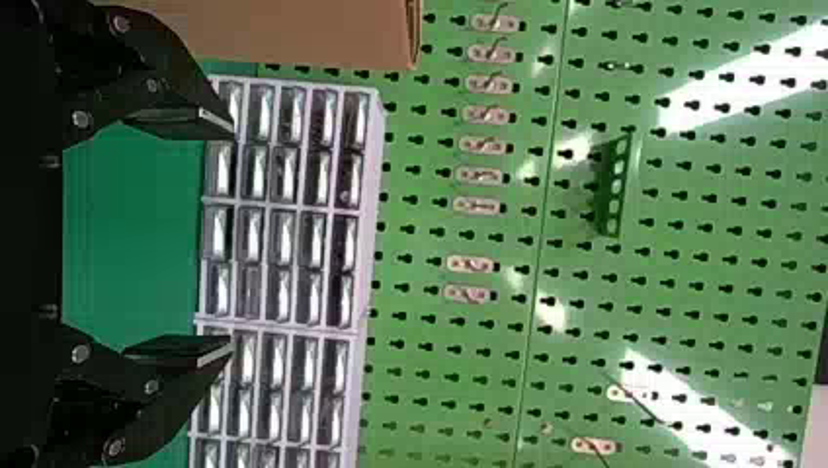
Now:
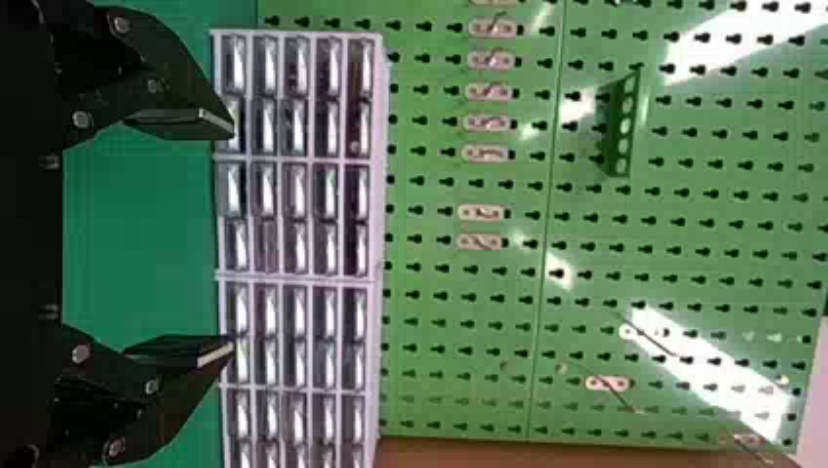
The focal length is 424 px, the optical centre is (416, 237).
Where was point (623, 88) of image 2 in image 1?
[615, 150]
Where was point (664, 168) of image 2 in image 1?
[655, 229]
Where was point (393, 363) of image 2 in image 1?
[373, 414]
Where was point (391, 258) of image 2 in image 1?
[377, 305]
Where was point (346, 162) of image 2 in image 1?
[335, 212]
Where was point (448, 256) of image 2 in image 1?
[434, 306]
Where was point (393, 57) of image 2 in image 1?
[390, 107]
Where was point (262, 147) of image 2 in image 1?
[251, 192]
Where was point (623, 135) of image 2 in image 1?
[614, 195]
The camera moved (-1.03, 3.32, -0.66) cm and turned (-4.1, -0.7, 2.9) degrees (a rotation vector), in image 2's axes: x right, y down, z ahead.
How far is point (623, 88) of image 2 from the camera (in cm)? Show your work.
In image 1: (615, 150)
Lens distortion: small
Without the rotation = (615, 150) rotated by (4.1, 0.7, -2.9) degrees = (620, 107)
Disparity in y = 107 - 88 = 19 px
Pixels from centre = 107 - 237 = -130 px
Depth = (focal length * move down - pixels from centre * move ahead) / disparity = (424 * 3.32 - (-130) * (-0.66)) / 19 = (1407.68 - 85.8) / 19 = 1321.88 / 19 = 69.6 cm
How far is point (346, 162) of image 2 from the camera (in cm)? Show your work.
In image 1: (335, 212)
Lens distortion: small
Without the rotation = (335, 212) rotated by (4.1, 0.7, -2.9) degrees = (338, 186)
Disparity in y = 186 - 162 = 24 px
Pixels from centre = 186 - 237 = -51 px
Depth = (focal length * move down - pixels from centre * move ahead) / disparity = (424 * 3.32 - (-51) * (-0.66)) / 24 = (1407.68 - 33.66) / 24 = 1374.02 / 24 = 57.3 cm
